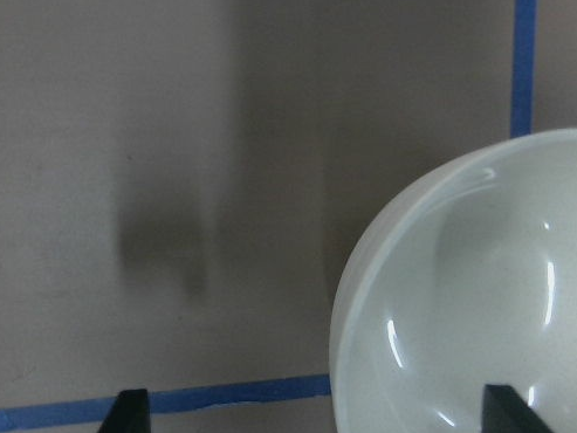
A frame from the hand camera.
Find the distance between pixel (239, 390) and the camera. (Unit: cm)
20.3cm

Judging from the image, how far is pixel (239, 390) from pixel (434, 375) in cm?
7.6cm

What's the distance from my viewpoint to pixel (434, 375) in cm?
21.4cm

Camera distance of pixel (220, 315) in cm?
19.7cm

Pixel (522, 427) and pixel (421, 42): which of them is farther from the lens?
pixel (421, 42)

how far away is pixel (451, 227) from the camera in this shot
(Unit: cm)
20.4cm

